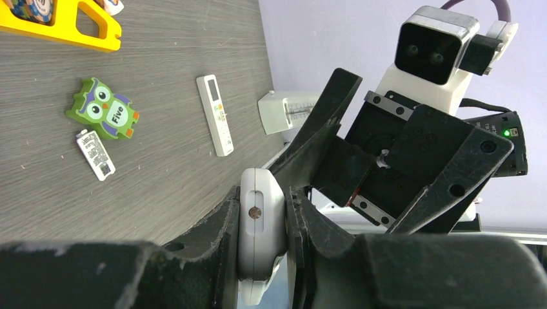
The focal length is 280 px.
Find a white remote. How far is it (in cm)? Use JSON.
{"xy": [208, 86], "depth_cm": 49.0}
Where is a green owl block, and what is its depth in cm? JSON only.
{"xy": [101, 109], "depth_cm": 31.0}
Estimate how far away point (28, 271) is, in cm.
3.1
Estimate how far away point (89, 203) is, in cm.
30.9
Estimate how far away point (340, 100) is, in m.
0.209
